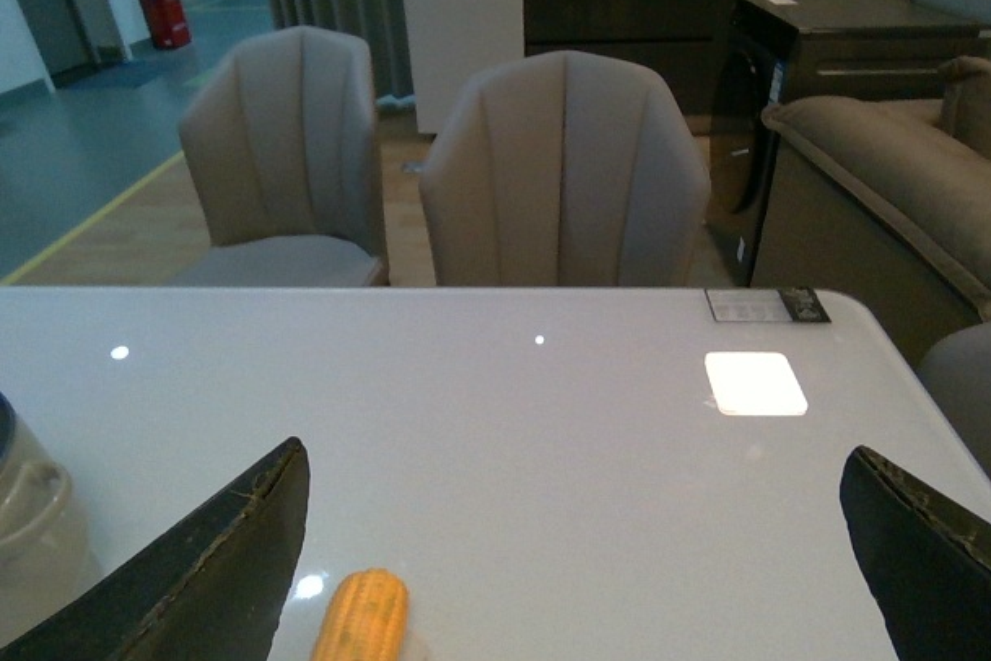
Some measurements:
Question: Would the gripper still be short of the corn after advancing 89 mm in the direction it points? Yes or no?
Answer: Yes.

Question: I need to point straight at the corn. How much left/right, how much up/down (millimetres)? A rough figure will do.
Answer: left by 103, down by 282

